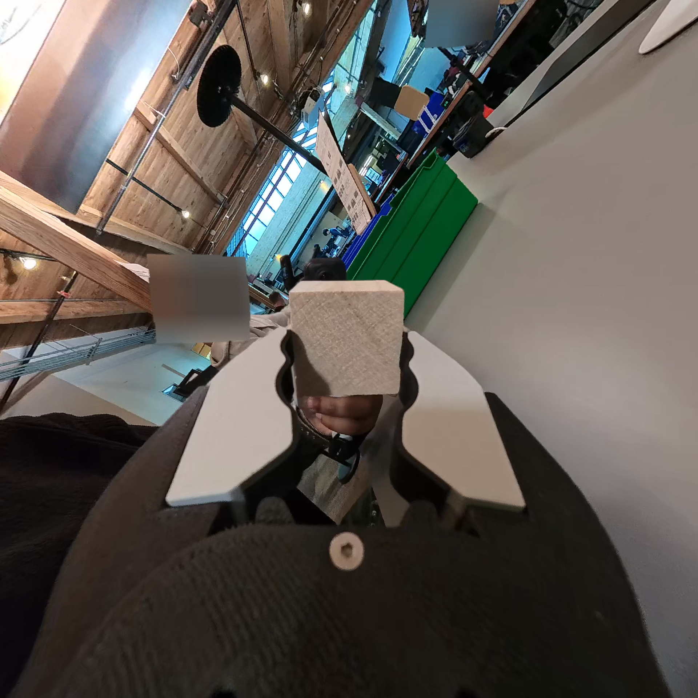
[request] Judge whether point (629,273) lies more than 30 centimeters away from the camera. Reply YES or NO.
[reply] NO
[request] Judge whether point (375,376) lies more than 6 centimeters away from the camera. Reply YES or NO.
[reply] YES
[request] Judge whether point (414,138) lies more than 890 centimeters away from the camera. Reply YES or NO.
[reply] NO
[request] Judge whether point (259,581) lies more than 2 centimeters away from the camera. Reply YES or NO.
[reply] YES
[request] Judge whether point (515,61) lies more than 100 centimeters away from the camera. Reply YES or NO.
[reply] YES
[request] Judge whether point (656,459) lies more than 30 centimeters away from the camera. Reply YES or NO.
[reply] NO
